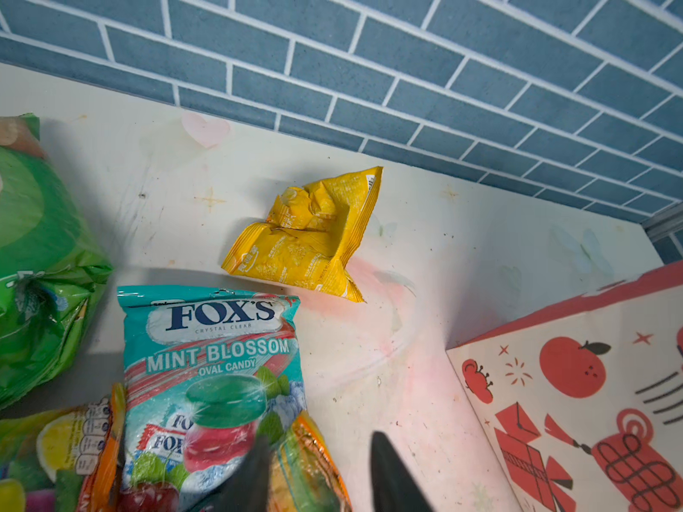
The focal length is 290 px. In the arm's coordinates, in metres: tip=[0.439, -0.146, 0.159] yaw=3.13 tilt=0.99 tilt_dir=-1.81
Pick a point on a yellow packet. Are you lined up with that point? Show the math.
Yellow packet: pixel (309, 235)
Going straight down, the gripper lands at: (253, 445)
Gap right in the image ≈ 0.024 m
Gap up in the image ≈ 0.146 m
Image right, in the arm's axes = (cos(yaw), sin(yaw)) = (cos(3.13), sin(3.13)) = (-1.000, 0.012)
Image up, in the arm's axes = (-sin(yaw), cos(yaw)) = (-0.012, -1.000)
Move = gap right · image right + gap up · image up = 0.024 · (-1.000, 0.012) + 0.146 · (-0.012, -1.000) = (-0.026, -0.146) m
New position = tip + move = (0.439, -0.146) + (-0.026, -0.146) = (0.413, -0.292) m
Length of the move = √((-0.026)² + (-0.146)²) = 0.148 m
Lined up (within 0.02 m)? 0.148 ≥ 0.02, so no
